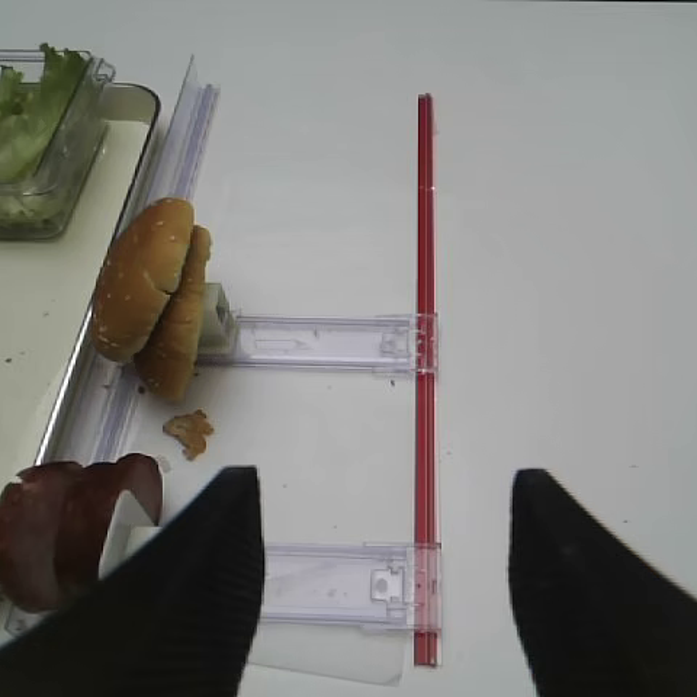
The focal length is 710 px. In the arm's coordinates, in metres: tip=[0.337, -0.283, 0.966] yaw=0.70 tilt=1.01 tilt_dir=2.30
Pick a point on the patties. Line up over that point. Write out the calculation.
Patties: pixel (188, 431)
Spot straight below the gripper: below the picture
Error right in the picture ≈ -0.113 m
Error up in the picture ≈ 0.129 m
Picture right, in the arm's axes = (cos(yaw), sin(yaw)) = (cos(0.70), sin(0.70)) = (0.765, 0.644)
Picture up, in the arm's axes = (-sin(yaw), cos(yaw)) = (-0.644, 0.765)
Move = error right * picture right + error up * picture up = -0.113 * (0.765, 0.644) + 0.129 * (-0.644, 0.765) = (-0.170, 0.026) m
New position = tip + move = (0.337, -0.283) + (-0.170, 0.026) = (0.167, -0.257) m
Distance to move = sqrt((-0.170)^2 + 0.026^2) = 0.172 m
Lined up before moving (within 0.02 m)? 0.172 >= 0.02, so no
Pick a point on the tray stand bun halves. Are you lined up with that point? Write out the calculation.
Tray stand bun halves: pixel (150, 299)
Spot straight below the gripper: below the picture
Error right in the picture ≈ -0.112 m
Error up in the picture ≈ 0.153 m
Picture right, in the arm's axes = (cos(yaw), sin(yaw)) = (cos(0.70), sin(0.70)) = (0.765, 0.644)
Picture up, in the arm's axes = (-sin(yaw), cos(yaw)) = (-0.644, 0.765)
Move = error right * picture right + error up * picture up = -0.112 * (0.765, 0.644) + 0.153 * (-0.644, 0.765) = (-0.184, 0.045) m
New position = tip + move = (0.337, -0.283) + (-0.184, 0.045) = (0.153, -0.238) m
Distance to move = sqrt((-0.184)^2 + 0.045^2) = 0.189 m
Lined up (within 0.02 m)? 0.189 >= 0.02, so no
